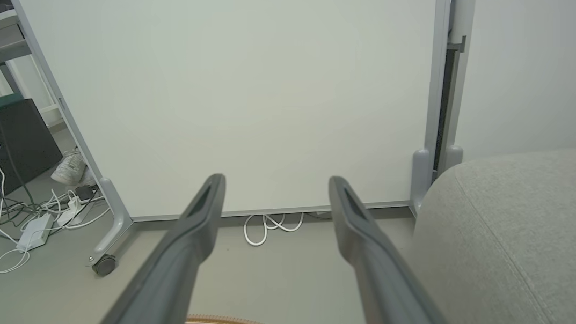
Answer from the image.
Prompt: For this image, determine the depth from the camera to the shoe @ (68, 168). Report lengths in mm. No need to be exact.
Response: Around 1207 millimeters.

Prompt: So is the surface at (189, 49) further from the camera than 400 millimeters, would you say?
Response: Yes.

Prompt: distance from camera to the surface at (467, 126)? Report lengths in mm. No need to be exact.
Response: Around 657 millimeters.

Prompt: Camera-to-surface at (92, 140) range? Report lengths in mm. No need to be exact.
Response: Around 764 millimeters.

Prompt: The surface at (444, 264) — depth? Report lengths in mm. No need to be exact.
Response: Around 355 millimeters.

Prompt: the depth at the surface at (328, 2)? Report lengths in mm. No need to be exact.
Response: Around 560 millimeters.

